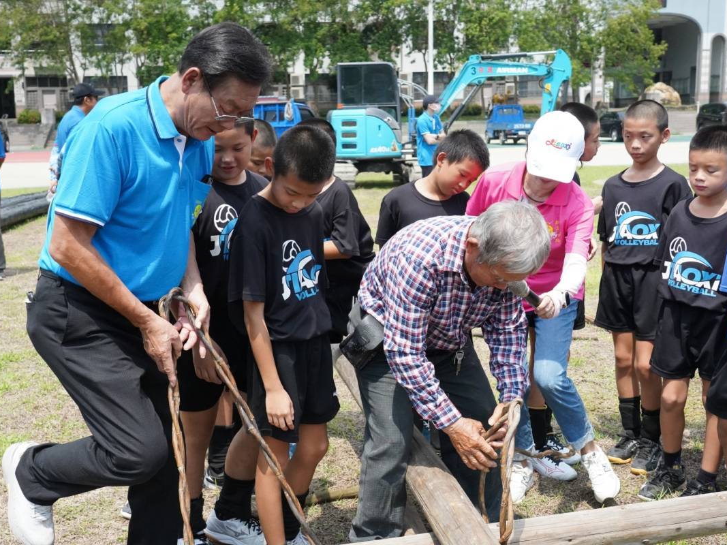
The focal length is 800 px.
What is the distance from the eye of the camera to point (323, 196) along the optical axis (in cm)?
387

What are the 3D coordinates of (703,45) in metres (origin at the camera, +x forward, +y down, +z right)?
(50.41, -14.11, 21.17)

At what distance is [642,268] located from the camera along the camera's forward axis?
408cm

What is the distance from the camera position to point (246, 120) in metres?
3.21

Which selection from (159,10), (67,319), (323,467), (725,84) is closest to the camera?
(67,319)

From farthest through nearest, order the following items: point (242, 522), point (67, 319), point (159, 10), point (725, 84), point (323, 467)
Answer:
point (725, 84) → point (159, 10) → point (323, 467) → point (242, 522) → point (67, 319)

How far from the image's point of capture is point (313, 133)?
3012 mm

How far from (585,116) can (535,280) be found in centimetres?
132

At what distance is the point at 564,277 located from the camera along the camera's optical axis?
346 centimetres

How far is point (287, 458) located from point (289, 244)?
2.86 feet

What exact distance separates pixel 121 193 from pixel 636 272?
8.81ft

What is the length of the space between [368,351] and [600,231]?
1872 millimetres

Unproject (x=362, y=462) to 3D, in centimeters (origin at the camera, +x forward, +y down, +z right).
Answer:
(300, 71, 0)

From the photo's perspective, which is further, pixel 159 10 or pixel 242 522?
pixel 159 10

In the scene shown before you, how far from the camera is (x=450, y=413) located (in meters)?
2.77

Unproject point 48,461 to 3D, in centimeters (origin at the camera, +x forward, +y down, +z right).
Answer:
(263, 63, -104)

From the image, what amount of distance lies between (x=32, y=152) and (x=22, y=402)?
29484mm

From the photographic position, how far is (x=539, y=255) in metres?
2.52

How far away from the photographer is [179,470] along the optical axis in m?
2.37

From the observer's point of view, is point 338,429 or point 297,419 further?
point 338,429

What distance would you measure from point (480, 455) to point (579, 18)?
39.5 meters

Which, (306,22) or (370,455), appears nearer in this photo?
(370,455)

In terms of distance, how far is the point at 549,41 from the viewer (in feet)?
126
